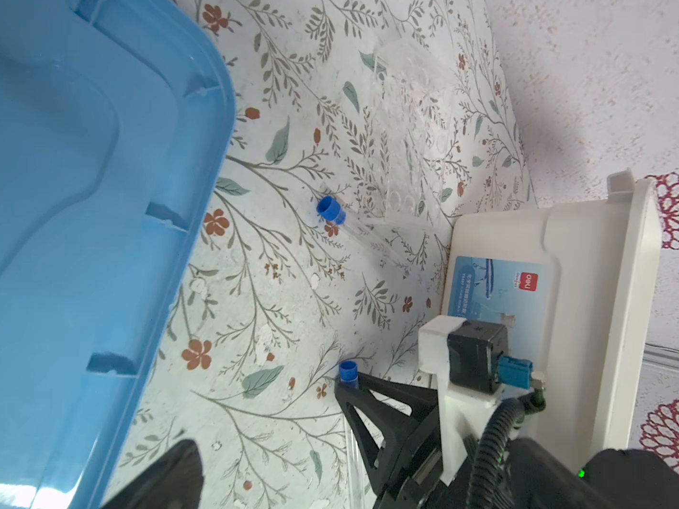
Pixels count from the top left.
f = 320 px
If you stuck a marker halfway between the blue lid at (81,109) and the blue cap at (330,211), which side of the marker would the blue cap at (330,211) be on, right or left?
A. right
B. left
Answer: A.
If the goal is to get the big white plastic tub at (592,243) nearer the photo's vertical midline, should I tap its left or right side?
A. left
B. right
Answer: B.
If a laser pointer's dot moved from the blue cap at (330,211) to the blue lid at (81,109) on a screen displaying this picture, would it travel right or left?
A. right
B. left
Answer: B.
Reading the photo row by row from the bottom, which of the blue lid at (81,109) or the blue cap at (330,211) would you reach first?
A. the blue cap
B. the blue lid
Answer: A.
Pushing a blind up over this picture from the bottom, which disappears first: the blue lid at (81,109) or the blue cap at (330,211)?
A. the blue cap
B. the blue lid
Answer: A.
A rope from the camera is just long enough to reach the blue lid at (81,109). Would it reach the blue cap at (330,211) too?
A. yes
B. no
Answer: B.
